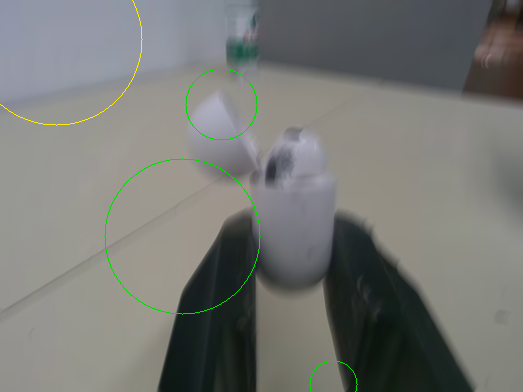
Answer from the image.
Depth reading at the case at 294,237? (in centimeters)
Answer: 7.3
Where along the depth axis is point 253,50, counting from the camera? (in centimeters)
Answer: 65.6
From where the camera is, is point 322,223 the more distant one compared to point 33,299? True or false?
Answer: False
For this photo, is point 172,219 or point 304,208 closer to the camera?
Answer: point 304,208
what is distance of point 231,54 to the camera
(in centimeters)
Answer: 65.5
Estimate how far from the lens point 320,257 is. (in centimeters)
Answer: 7.6
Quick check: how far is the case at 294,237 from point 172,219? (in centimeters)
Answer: 19.9
